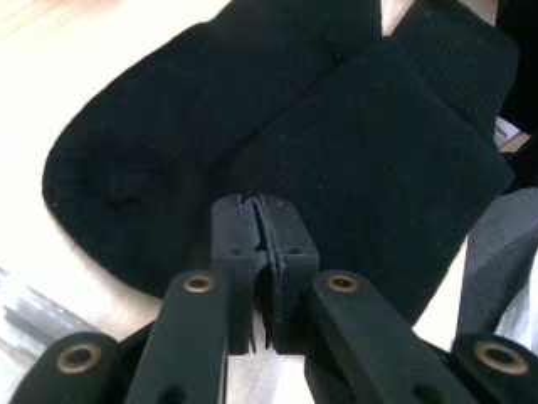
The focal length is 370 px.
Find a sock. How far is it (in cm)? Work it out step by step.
Position in the image: (377, 155)
Edges: (318, 84), (488, 204)
Apparent size = sqrt((488 - 318)**2 + (204 - 84)**2) = 208 px
Physical size ~ 8.9 cm
Depth = focal length * physical size / apparent size = 370 * 8.9 / 208 = 15.8 cm
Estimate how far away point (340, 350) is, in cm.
5.8
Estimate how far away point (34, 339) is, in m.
0.089
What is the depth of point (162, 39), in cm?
14.6
